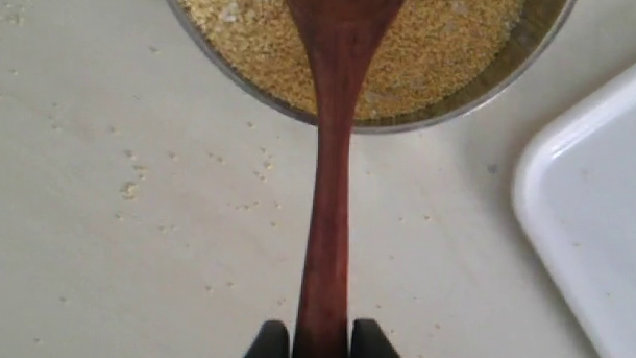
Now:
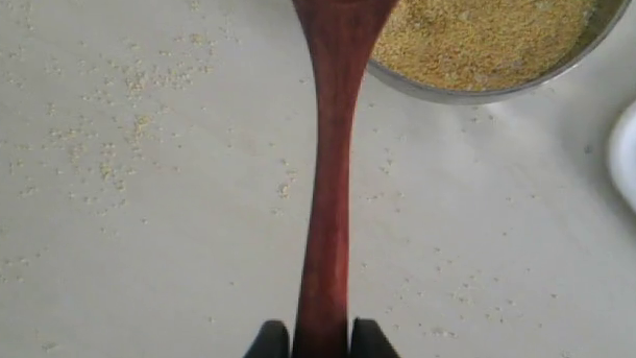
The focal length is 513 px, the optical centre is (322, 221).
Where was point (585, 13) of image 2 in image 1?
[507, 23]
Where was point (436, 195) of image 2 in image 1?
hidden
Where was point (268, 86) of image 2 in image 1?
[109, 52]
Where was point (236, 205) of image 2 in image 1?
[66, 204]
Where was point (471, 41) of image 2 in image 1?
hidden
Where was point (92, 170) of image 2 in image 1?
out of view
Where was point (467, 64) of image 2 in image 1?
hidden
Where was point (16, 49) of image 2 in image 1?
out of view
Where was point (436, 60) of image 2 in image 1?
hidden
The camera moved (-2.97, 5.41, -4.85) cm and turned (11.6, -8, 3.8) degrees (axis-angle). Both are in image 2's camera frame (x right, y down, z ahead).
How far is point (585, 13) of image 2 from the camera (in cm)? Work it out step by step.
Match in image 1: (507, 23)
Lens distortion: small
Corrected for the turn = (507, 23) rotated by (-11.6, 8, -3.8) degrees = (568, 113)
Disparity in y = 113 − 13 = 100 px
Pixels from centre = 113 − 221 = -108 px
Depth = (focal length × move down − pixels from centre × move ahead) / disparity = (513 × 5.41 − (-108) × (-4.85)) / 100 = (2775.33 − 523.8) / 100 = 2251.53 / 100 = 22.5 cm
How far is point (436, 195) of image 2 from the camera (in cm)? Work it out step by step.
Match in image 1: hidden, so can't triangulate
Depth by eye ≈ 27.6 cm
